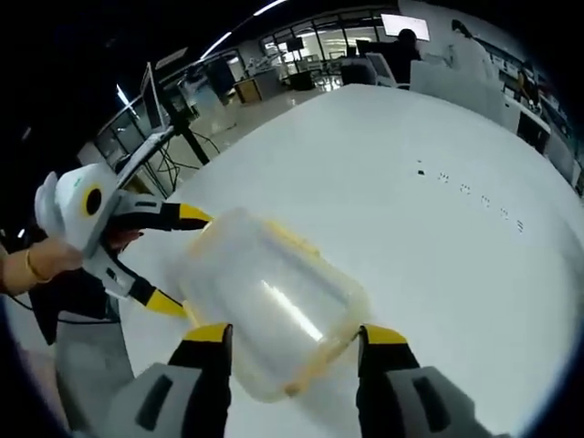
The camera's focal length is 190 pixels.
<question>closer one? the surface at column 399, row 311 / the surface at column 290, row 110</question>
<answer>The surface at column 399, row 311, by the look of it.</answer>
<question>what depth is the surface at column 223, row 88 at
In mm, please.</question>
<answer>3600 millimeters or so.</answer>
<question>How far away does the surface at column 391, row 105 sit from the point where this was shot? In mm, please.</question>
<answer>446 millimeters.</answer>
<question>What is the direct line distance between the surface at column 309, row 271 and the surface at column 223, row 88? In mm, please.</question>
<answer>It's about 5322 millimeters.</answer>
<question>From this vantage point, how far off is the surface at column 436, row 213? In mm, please.</question>
<answer>Depth: 203 millimeters.</answer>
<question>Find the depth of the surface at column 309, row 271. In mm, please.</question>
<answer>About 184 millimeters from the camera.</answer>
<question>Could you work out the distance between the surface at column 445, row 267 and the surface at column 399, row 311? In mm, please.</question>
<answer>About 77 millimeters apart.</answer>
